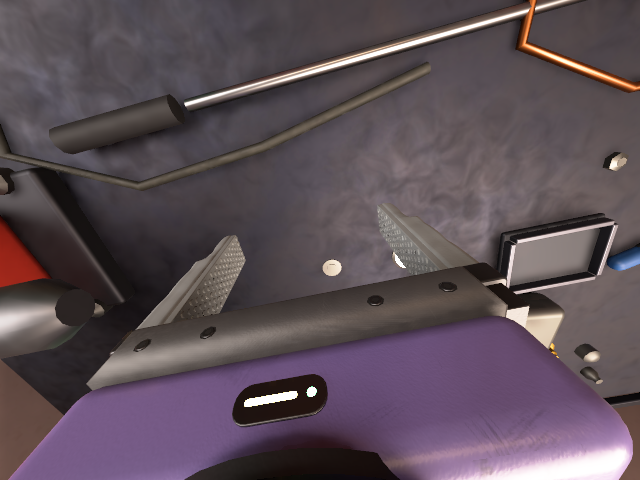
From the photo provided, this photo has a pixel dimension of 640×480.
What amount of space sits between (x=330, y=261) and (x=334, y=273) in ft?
0.11

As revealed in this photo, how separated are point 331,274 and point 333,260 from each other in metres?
0.04

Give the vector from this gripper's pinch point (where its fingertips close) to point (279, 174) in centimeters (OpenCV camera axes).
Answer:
(-7.0, -12.2, 27.2)

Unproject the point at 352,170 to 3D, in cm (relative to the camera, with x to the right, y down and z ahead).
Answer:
(6.4, -13.6, 45.9)

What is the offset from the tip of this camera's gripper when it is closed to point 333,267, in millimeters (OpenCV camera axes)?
(40, 68, 357)

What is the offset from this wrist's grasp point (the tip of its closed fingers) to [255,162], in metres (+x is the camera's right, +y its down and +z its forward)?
(-0.114, -0.142, 0.261)

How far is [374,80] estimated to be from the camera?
39.9 cm

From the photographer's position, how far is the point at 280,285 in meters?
0.56

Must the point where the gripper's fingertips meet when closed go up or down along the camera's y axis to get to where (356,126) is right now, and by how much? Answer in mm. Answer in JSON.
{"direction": "up", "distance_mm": 201}

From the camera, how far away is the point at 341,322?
0.206 ft

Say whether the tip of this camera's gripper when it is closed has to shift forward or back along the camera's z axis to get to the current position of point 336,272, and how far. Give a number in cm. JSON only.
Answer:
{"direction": "forward", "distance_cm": 36.6}

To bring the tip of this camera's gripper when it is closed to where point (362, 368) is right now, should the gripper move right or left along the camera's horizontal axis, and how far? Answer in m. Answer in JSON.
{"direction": "right", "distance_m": 0.018}

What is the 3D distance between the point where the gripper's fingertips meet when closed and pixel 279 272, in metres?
0.38

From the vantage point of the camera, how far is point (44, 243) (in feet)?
1.49

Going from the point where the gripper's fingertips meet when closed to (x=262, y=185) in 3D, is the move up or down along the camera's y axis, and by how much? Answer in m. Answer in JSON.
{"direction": "up", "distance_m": 0.103}

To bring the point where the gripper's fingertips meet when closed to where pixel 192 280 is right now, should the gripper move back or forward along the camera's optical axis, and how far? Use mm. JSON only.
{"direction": "back", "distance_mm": 60}

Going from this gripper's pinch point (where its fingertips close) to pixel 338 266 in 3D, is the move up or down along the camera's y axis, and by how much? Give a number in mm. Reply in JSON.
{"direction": "down", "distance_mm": 66}

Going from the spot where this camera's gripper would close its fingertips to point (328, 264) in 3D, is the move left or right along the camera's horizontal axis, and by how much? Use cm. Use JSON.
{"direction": "right", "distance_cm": 2.8}

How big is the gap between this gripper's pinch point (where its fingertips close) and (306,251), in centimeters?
34.6

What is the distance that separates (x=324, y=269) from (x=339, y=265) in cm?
3.6
